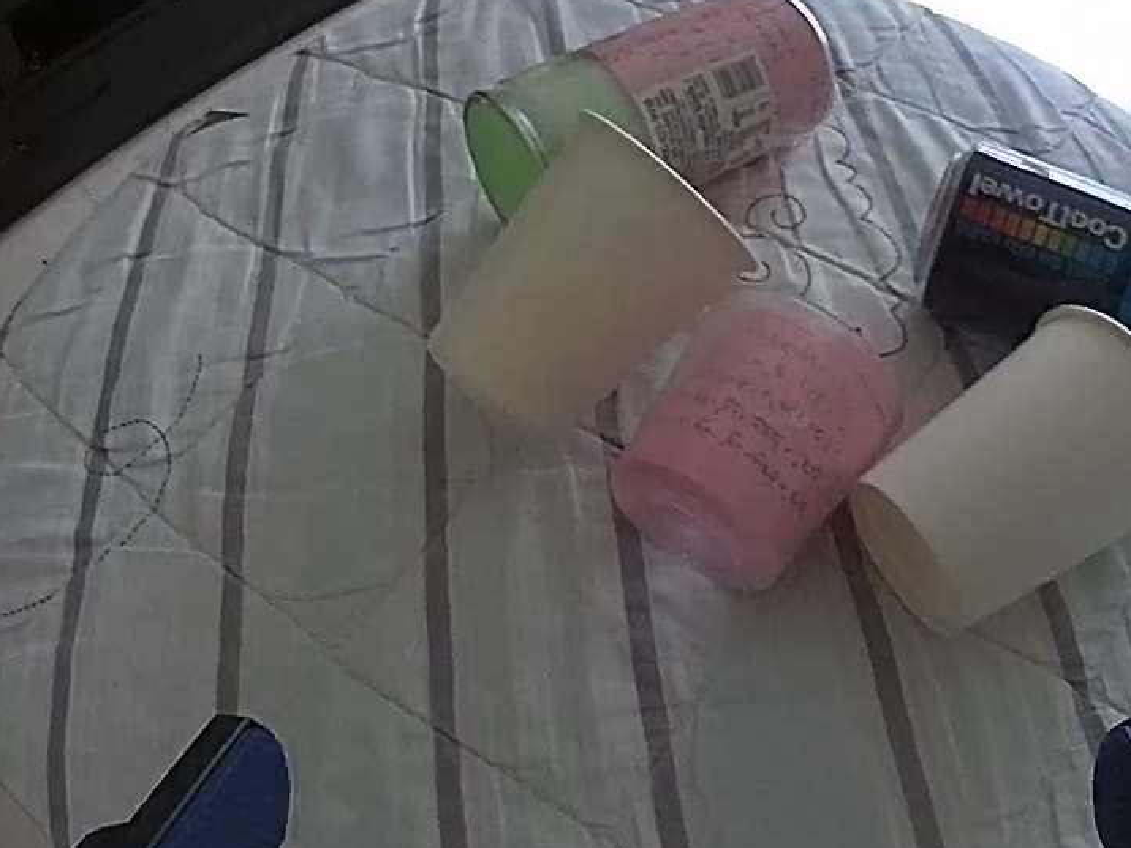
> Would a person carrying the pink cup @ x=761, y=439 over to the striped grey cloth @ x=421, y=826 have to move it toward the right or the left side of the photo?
left
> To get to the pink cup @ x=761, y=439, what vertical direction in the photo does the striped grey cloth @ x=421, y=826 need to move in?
up
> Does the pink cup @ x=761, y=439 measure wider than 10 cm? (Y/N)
N
